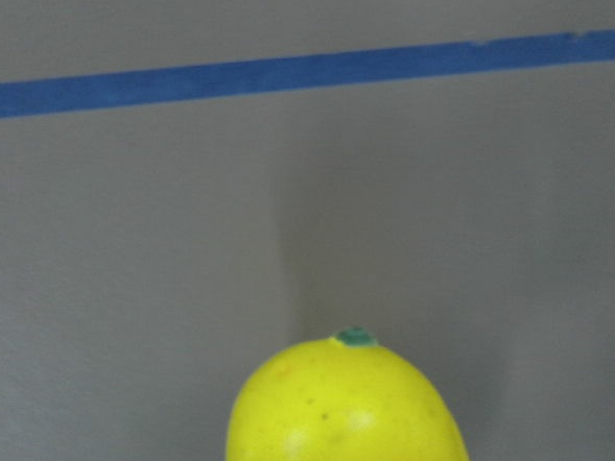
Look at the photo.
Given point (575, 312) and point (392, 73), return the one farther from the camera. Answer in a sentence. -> Of point (575, 312) and point (392, 73), the one sitting further away is point (575, 312).
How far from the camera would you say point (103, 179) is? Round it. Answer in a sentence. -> In camera coordinates, point (103, 179) has a depth of 15 cm.
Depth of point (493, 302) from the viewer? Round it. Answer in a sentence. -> Point (493, 302) appears at a camera distance of 18 cm.
